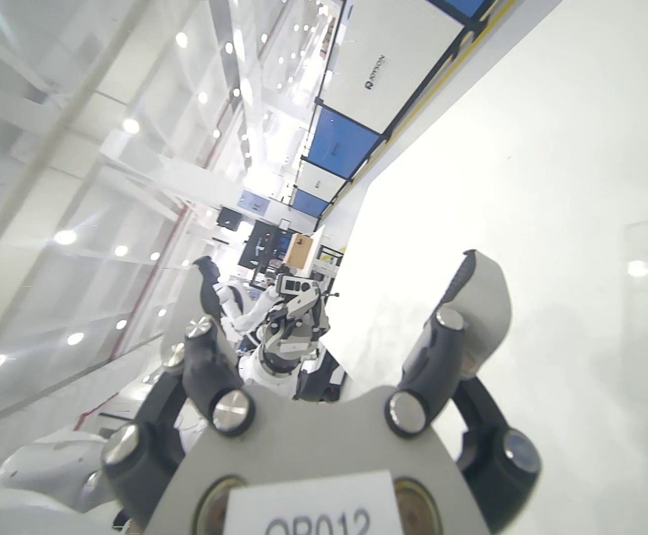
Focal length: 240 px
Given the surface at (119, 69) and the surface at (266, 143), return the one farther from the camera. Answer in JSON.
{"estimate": "surface at (266, 143)"}
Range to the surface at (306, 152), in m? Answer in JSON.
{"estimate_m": 3.70}
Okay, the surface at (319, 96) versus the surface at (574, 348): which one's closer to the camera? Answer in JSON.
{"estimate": "surface at (574, 348)"}
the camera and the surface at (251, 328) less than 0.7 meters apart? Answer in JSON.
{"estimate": false}
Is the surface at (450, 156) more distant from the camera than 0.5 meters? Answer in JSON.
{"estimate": false}
